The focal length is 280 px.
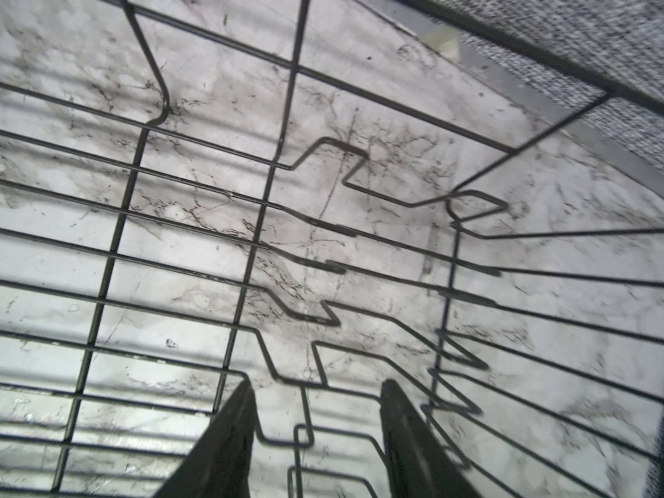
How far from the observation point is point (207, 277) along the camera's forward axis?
0.624 ft

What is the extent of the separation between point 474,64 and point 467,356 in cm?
24.1

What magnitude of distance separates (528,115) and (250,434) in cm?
31.9

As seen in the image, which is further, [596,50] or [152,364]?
[596,50]

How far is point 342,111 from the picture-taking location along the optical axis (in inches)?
8.53

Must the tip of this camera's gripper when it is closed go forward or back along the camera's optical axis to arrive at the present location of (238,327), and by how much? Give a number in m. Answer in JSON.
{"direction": "forward", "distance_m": 0.087}

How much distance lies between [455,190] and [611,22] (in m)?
0.162

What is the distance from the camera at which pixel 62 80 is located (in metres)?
0.169

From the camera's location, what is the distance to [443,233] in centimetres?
23.9

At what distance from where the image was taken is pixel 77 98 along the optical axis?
172mm

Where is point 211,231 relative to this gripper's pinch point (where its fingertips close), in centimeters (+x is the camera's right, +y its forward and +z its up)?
(-7.4, 8.5, 5.8)

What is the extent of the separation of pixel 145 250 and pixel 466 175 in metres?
0.257

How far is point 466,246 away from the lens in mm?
244

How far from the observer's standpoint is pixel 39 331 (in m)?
0.167

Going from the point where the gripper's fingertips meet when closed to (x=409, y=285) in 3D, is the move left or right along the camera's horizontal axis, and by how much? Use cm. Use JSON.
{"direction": "right", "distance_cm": 6.8}

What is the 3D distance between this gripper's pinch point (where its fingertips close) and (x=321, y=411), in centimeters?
13.3

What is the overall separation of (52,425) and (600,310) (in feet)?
1.464

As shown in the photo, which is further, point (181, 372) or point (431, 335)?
point (431, 335)

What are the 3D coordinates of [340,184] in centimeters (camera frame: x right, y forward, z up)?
(0.5, 21.6, 4.8)

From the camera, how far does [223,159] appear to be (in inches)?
7.67

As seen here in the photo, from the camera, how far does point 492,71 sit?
260mm

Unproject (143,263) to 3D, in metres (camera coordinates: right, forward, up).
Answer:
(-0.127, 0.180, -0.009)

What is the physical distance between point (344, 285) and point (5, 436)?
0.229 m

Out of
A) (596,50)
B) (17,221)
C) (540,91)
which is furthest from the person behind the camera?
(540,91)

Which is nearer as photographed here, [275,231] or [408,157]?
[275,231]

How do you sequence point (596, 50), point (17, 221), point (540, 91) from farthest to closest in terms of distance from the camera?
point (540, 91), point (596, 50), point (17, 221)

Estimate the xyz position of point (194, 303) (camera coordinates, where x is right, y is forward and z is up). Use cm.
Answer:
(-9.6, 19.0, -3.5)
